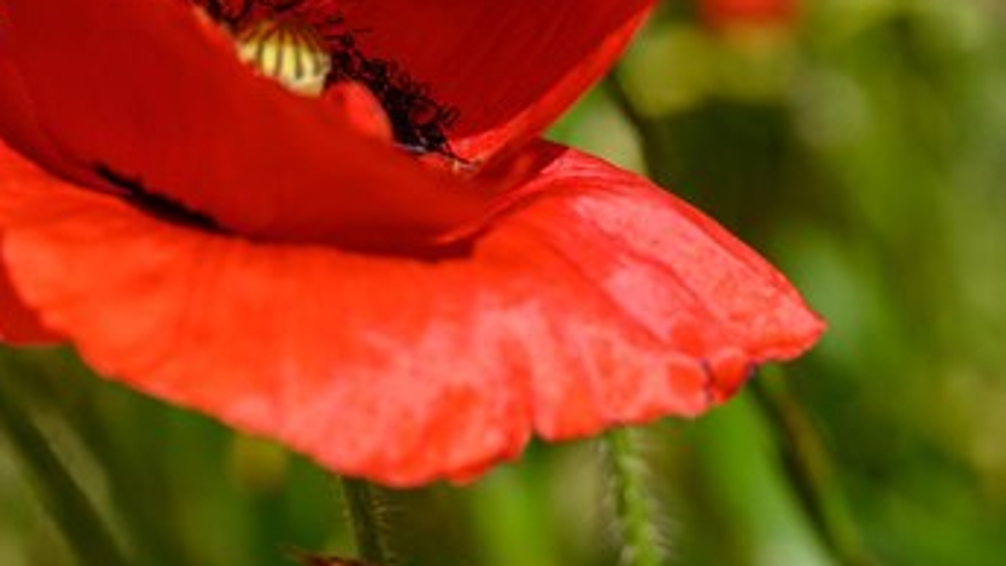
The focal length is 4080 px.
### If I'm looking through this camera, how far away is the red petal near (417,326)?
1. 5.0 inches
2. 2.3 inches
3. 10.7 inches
3

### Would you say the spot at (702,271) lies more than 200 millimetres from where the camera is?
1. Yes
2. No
1

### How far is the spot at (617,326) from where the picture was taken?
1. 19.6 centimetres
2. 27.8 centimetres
2

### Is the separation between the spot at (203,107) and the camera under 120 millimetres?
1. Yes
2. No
2

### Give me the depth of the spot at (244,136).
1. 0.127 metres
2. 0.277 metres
2

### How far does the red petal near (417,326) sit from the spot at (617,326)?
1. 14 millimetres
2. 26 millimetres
1

